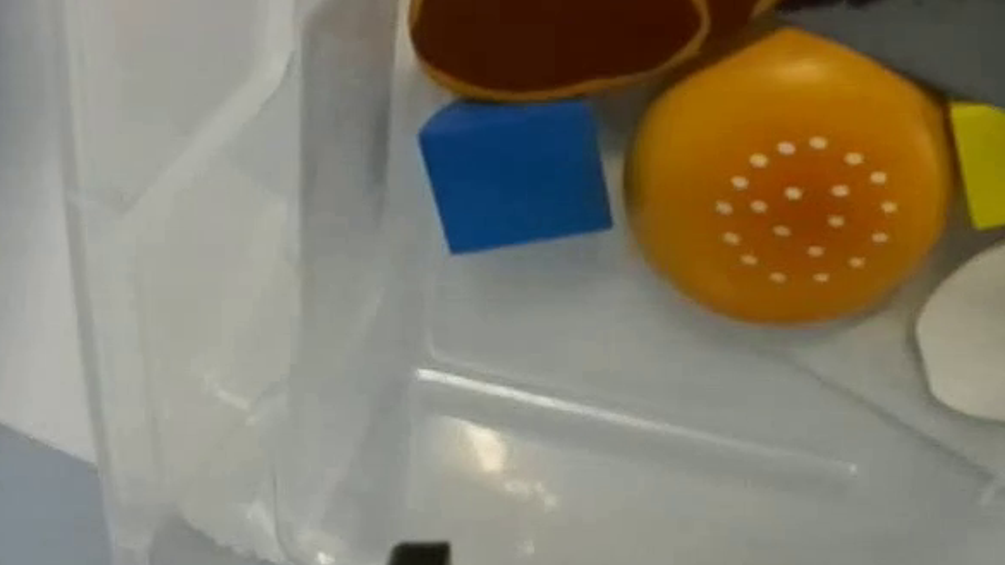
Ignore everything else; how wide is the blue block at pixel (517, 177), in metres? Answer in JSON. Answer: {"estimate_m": 0.037}
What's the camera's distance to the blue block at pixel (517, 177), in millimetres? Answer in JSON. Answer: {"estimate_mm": 267}
